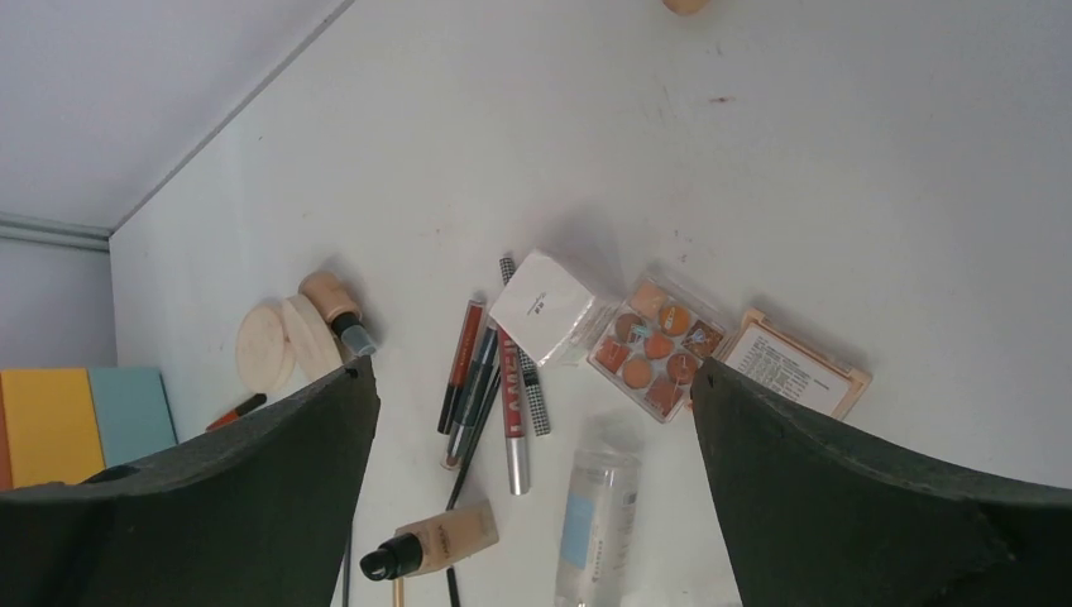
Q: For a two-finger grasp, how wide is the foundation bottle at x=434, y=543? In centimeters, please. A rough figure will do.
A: Roughly 3 centimetres.
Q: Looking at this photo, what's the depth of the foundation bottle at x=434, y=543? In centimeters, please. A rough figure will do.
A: Roughly 34 centimetres.
